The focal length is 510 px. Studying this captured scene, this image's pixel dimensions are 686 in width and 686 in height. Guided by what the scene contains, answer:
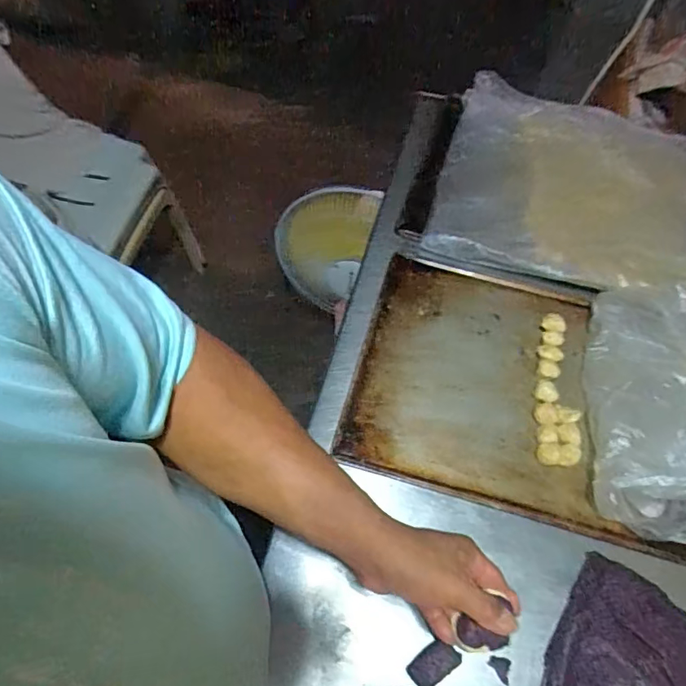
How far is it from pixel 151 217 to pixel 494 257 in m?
0.973

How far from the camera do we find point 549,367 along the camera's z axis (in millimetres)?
674

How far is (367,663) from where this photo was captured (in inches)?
20.21

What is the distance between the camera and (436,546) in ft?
1.299

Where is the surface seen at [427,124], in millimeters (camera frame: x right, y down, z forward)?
(160, -407, 1012)

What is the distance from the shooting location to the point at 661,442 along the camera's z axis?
1.913 feet

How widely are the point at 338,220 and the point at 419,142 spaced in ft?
0.879

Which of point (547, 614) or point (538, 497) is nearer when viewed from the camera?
point (547, 614)

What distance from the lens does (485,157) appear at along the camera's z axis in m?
0.846

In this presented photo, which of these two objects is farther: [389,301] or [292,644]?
[389,301]

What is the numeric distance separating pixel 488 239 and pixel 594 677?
556 millimetres

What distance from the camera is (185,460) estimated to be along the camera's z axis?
38.0 centimetres

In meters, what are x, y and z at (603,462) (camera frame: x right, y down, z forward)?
(0.298, 0.137, 0.572)

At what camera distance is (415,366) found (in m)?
0.689

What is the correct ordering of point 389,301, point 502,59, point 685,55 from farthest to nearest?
point 685,55, point 502,59, point 389,301

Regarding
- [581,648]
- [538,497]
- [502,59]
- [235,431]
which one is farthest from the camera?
[502,59]

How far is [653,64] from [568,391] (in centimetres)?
102.6

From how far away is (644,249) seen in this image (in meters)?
0.765

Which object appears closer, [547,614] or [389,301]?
[547,614]

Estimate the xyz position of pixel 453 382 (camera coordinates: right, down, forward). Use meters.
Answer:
(0.146, 0.054, 0.675)

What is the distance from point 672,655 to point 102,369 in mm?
566

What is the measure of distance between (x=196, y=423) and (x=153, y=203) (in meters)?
1.116

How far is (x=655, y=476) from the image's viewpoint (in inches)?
20.81
